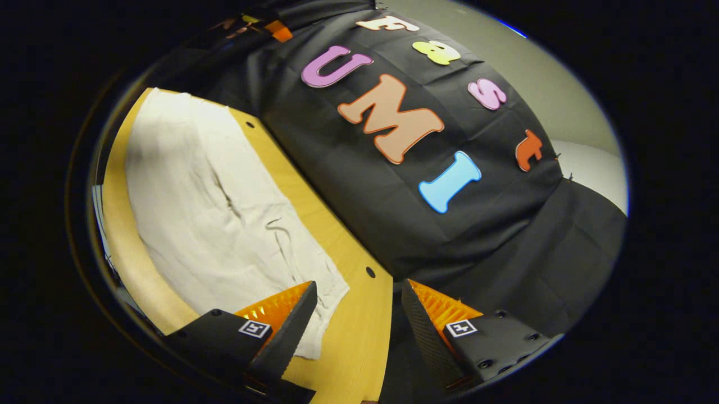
Is point (300, 232) out past 23 centimetres from the camera? Reply YES or NO.

YES

which is deeper point (269, 202) or point (321, 170)

point (321, 170)

Along the viewing direction, how far away is point (255, 136)? Answer in centimeters. A rough figure will do. Say it as you would aloud.

sixty-six centimetres

Distance of point (385, 205) from the lens? Answer in centimeters. A rough figure will do. Say it as you would aloud.

seventy-five centimetres

